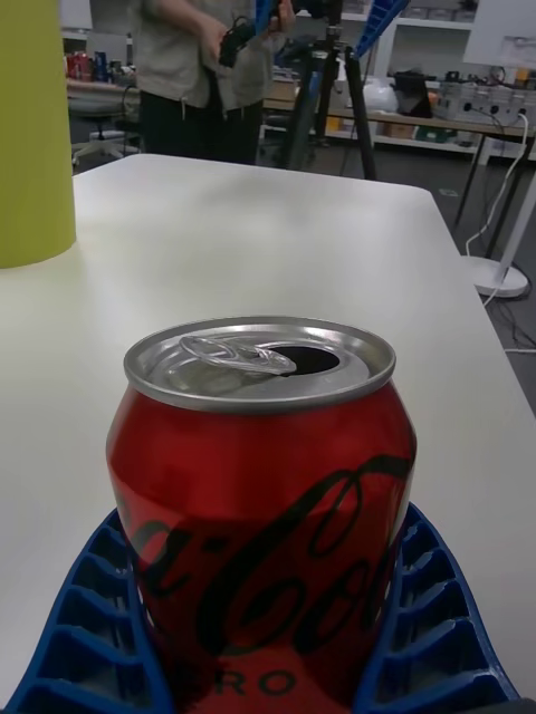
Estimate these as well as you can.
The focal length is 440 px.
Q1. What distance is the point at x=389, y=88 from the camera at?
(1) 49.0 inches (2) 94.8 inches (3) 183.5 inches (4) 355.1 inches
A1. 2

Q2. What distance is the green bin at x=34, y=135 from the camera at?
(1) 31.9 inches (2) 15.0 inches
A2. 2

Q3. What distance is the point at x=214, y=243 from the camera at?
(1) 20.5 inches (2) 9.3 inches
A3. 1

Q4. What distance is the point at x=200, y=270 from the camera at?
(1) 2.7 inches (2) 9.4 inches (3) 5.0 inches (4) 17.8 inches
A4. 4

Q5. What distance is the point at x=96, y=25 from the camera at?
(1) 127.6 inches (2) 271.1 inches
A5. 1

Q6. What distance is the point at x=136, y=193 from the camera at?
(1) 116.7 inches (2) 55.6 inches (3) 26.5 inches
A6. 3

